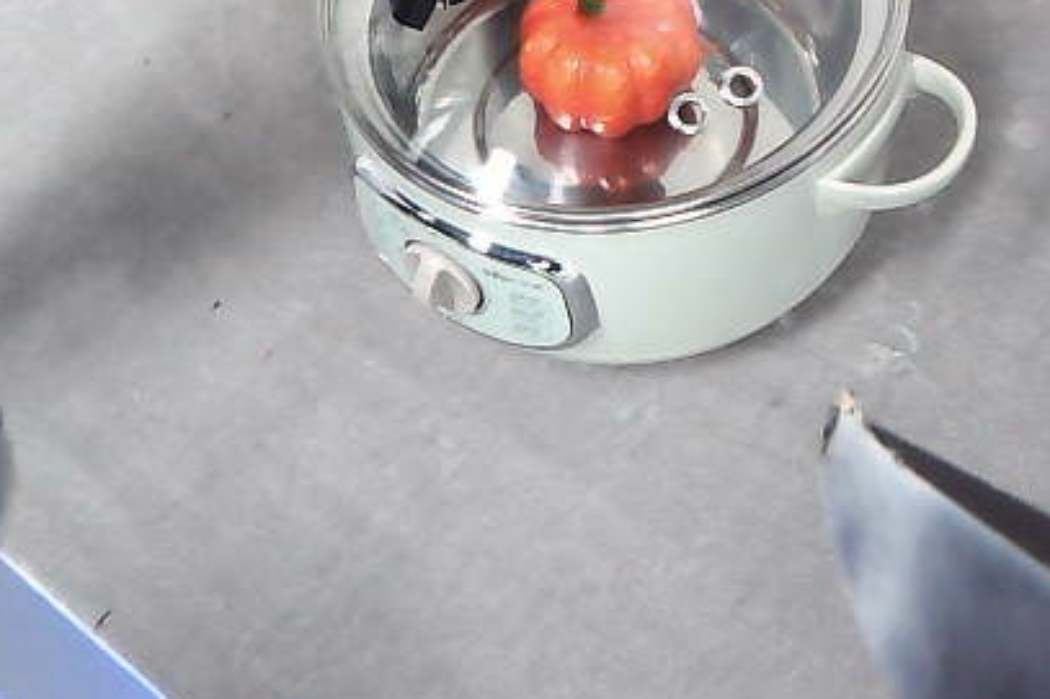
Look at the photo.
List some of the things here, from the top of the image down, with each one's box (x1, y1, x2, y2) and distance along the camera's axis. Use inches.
- small white ring: [717, 64, 764, 108], 22.0 in
- small white ring: [668, 90, 707, 137], 21.6 in

